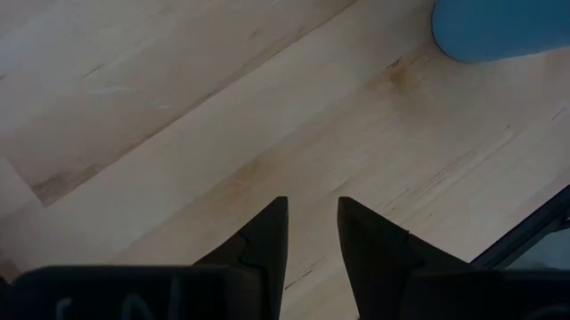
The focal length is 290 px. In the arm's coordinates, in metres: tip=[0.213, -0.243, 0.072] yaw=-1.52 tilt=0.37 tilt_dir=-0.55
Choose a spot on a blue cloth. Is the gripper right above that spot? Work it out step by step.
Blue cloth: pixel (487, 30)
Where the gripper would land: (277, 187)
Error right in the picture ≈ 0.104 m
Error up in the picture ≈ 0.087 m
Picture right, in the arm's axes = (cos(yaw), sin(yaw)) = (cos(-1.52), sin(-1.52)) = (0.051, -0.999)
Picture up, in the arm's axes = (-sin(yaw), cos(yaw)) = (0.999, 0.051)
Move = error right · picture right + error up · picture up = 0.104 · (0.051, -0.999) + 0.087 · (0.999, 0.051) = (0.092, -0.099) m
New position = tip + move = (0.213, -0.243) + (0.092, -0.099) = (0.305, -0.342) m
Length of the move = √(0.092² + (-0.099)²) = 0.135 m
Lined up (within 0.02 m)? 0.135 ≥ 0.02, so no
